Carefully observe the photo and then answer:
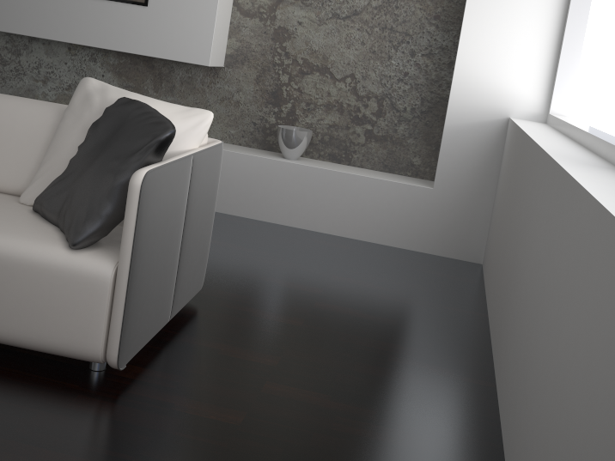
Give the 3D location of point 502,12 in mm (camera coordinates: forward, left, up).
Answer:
(4106, -1096, 1222)

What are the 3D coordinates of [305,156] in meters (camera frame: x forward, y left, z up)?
(4.79, 0.01, 0.47)

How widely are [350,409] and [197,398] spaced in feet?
1.56

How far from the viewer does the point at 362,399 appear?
99.0 inches

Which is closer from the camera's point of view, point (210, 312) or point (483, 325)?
point (210, 312)

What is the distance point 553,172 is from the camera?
2207mm

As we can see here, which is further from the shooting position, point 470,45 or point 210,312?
point 470,45

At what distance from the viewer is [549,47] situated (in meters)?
4.10

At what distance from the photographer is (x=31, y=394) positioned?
7.36ft

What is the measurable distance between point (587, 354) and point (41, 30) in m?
4.17

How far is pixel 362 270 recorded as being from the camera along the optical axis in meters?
3.93

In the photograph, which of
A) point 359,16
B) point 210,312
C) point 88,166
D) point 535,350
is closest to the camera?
point 535,350

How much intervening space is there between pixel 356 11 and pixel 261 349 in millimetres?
2536

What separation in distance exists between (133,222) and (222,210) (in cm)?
247

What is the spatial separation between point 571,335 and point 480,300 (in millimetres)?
2172

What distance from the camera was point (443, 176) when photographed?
4.36 m

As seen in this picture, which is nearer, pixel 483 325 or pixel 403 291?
pixel 483 325

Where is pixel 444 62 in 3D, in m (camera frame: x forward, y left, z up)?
(4.49, -0.83, 1.02)

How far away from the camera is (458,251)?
4439mm

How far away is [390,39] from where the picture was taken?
453 centimetres

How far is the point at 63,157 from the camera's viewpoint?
8.98 ft

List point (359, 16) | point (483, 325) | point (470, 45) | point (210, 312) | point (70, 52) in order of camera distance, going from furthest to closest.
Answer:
point (70, 52) > point (359, 16) > point (470, 45) > point (483, 325) > point (210, 312)

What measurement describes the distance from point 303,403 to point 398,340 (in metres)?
0.74
